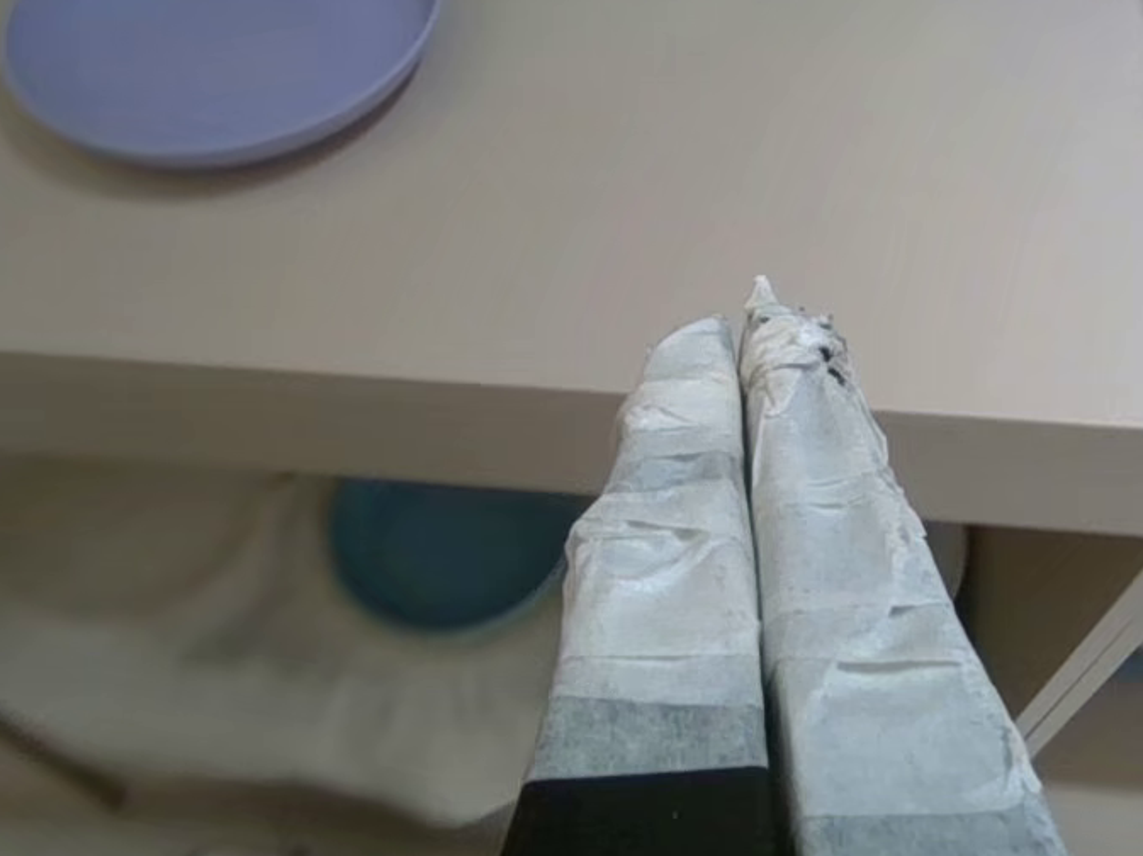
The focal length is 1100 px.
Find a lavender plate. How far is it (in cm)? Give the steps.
Location: (225, 17)
Opposite edges: (9, 20), (433, 20)
Apparent size = 433 - 9 = 424 px
Physical size: about 18.7 cm
Distance = focal length * physical size / apparent size = 1100 * 18.7 / 424 = 48.5 cm
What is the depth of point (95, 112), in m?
0.464
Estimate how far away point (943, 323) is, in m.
0.404
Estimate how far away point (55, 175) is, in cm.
45.0
